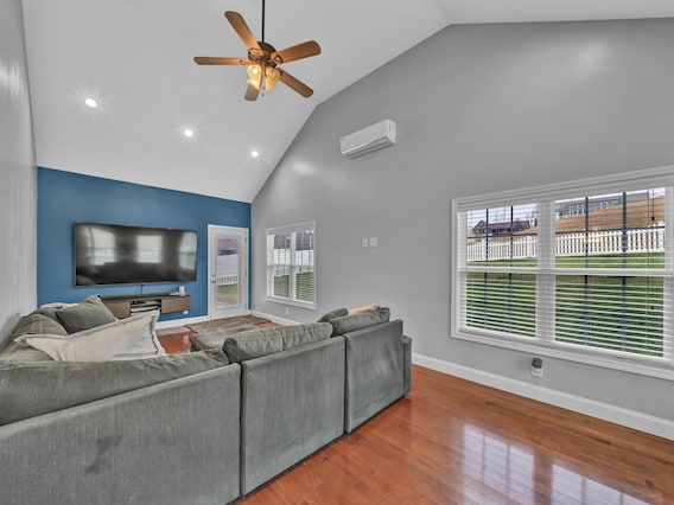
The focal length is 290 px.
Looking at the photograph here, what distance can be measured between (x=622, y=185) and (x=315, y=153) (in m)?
3.84

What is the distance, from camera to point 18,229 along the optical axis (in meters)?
2.44

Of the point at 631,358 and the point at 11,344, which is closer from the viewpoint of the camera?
the point at 11,344

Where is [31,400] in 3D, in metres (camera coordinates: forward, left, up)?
(1.00, 1.08, -0.52)

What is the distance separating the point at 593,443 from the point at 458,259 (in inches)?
69.5

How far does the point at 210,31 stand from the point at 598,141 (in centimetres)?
402

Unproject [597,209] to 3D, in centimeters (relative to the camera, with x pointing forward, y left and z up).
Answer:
(245, -216, 36)

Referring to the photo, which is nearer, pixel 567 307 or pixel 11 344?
pixel 11 344

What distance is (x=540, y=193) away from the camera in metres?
2.67

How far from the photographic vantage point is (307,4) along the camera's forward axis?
300 centimetres

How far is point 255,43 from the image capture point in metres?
2.41

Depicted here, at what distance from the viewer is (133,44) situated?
3.21 meters

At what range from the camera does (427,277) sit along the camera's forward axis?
3.43m

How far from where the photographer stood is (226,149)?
4938 mm

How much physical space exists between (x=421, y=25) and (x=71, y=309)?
4552 millimetres

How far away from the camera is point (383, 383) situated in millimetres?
2441

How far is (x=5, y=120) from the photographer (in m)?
1.82

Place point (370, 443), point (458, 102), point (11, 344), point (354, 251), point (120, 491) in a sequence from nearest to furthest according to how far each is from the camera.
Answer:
1. point (120, 491)
2. point (11, 344)
3. point (370, 443)
4. point (458, 102)
5. point (354, 251)

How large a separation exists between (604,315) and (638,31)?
7.24 feet

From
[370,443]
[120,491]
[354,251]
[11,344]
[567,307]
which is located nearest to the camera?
[120,491]

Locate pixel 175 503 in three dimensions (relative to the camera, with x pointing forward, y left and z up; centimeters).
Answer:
(128, 73, -112)

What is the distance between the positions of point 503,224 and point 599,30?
1.68 meters

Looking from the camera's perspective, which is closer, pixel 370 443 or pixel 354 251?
pixel 370 443
